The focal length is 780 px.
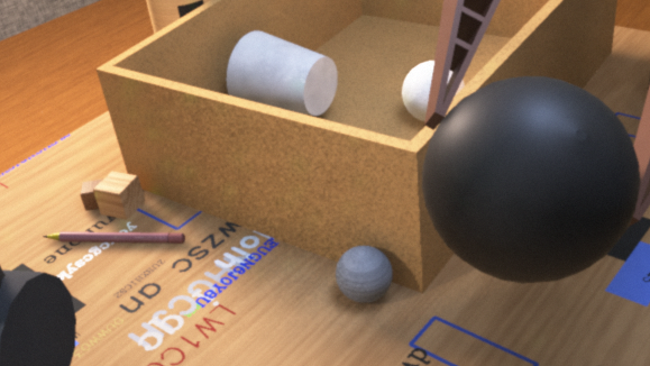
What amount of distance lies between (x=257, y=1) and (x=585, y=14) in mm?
308

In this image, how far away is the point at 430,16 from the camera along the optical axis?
0.90 meters

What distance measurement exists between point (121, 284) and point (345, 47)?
0.41 meters

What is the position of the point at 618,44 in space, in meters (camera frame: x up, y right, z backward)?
(0.143, 0.302, -0.830)

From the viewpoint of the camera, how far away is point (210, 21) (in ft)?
2.40

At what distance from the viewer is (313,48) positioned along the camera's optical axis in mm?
888

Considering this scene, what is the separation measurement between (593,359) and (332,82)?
1.189 ft

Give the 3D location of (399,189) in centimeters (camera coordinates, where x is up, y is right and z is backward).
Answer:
(-0.4, 4.8, -51.8)

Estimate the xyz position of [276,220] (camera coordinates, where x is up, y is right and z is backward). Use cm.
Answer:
(-2.9, -3.8, -61.4)

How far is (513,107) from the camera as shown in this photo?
0.774 feet

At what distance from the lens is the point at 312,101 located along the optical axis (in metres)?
0.73

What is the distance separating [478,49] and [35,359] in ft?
2.02

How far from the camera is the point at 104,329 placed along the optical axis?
0.56m

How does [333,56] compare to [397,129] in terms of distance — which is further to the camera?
[333,56]

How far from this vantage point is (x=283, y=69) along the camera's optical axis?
2.371 feet

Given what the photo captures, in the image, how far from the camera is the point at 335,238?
58.5cm

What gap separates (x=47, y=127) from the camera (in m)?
2.49

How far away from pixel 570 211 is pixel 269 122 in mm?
349

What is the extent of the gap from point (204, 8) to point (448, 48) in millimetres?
499
